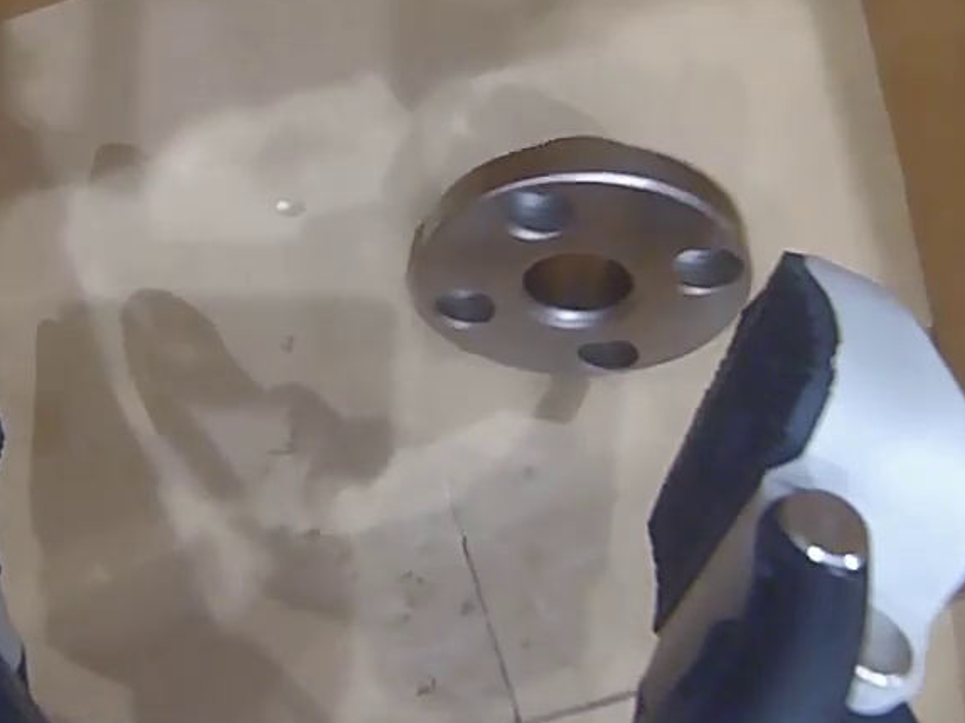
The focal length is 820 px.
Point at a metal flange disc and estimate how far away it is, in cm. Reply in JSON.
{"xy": [576, 275], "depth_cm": 14.8}
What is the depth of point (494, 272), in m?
0.143
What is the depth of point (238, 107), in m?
0.163
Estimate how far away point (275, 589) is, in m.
0.173
